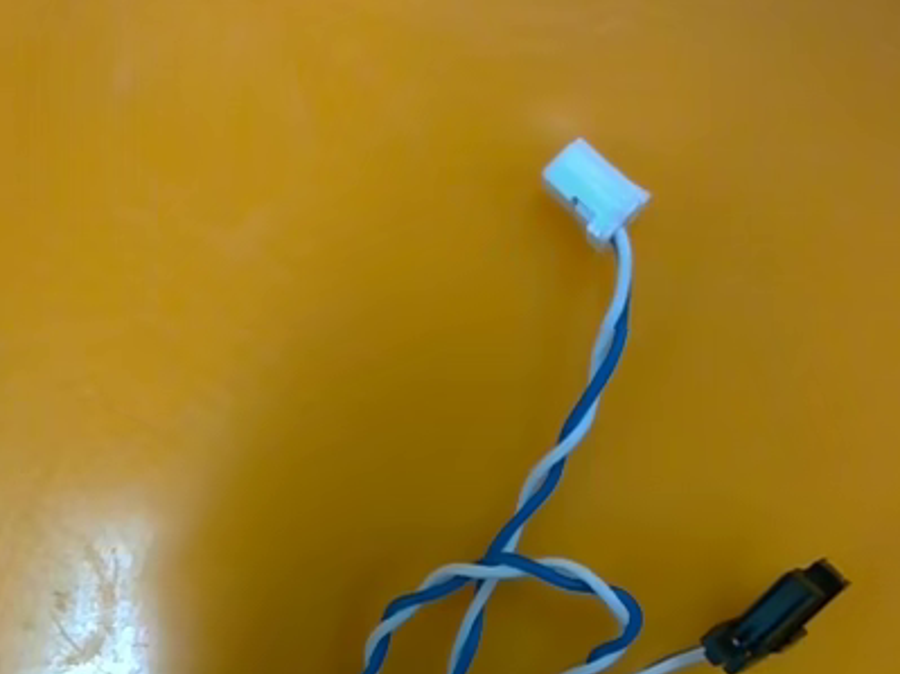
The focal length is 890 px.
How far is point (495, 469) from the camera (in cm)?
8.9
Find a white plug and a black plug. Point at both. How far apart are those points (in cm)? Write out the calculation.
White plug: pixel (603, 199), depth: about 7.8 cm
Black plug: pixel (788, 605), depth: about 8.0 cm
Difference in the image plane: about 4.0 cm
Depth difference = 8.0 - 7.8 = 0.2 cm
Total distance = sqrt(difference in the image plane^2 + depth difference^2) = sqrt(4.0^2 + 0.2^2) = 4.0 cm
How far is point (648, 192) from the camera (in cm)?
8.1
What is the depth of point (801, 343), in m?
0.084
